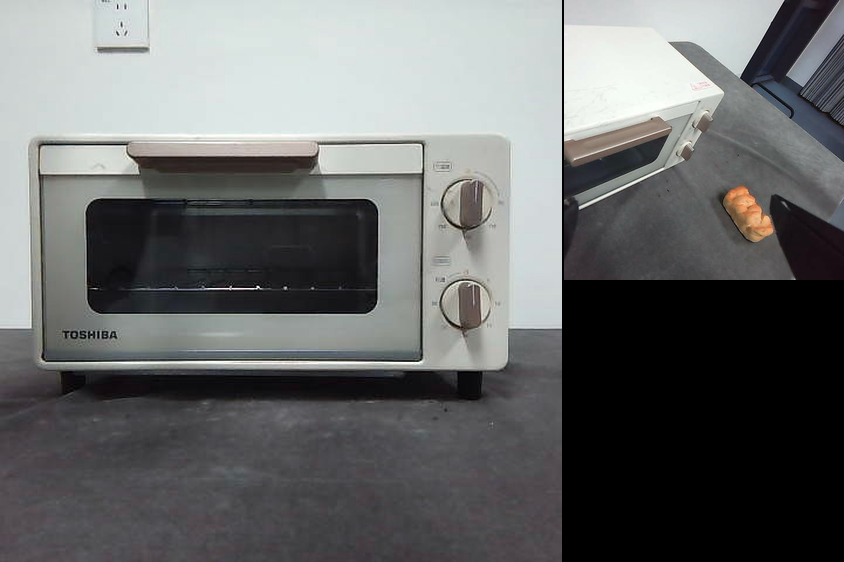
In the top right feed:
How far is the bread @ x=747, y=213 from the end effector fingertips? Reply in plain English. Approximately 402mm.
